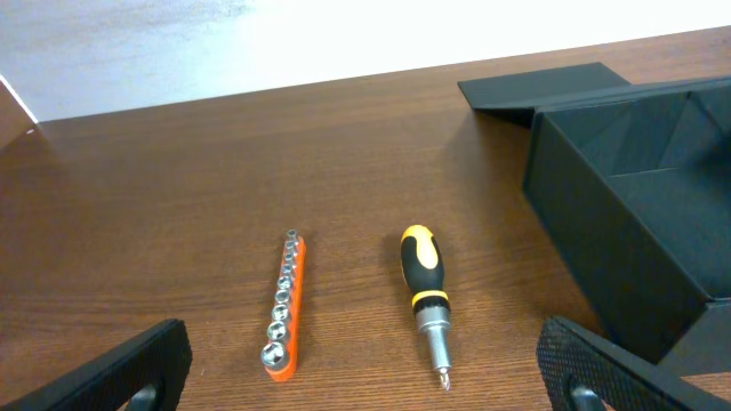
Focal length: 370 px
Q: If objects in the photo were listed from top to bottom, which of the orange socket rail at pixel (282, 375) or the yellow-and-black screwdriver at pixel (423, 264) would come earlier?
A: the yellow-and-black screwdriver
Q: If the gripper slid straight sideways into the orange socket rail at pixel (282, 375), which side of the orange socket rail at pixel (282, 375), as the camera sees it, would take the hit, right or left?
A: right
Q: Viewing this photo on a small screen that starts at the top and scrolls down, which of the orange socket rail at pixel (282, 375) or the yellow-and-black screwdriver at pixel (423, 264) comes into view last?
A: the orange socket rail
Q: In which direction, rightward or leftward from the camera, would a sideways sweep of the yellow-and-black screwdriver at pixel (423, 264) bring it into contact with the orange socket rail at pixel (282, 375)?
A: leftward
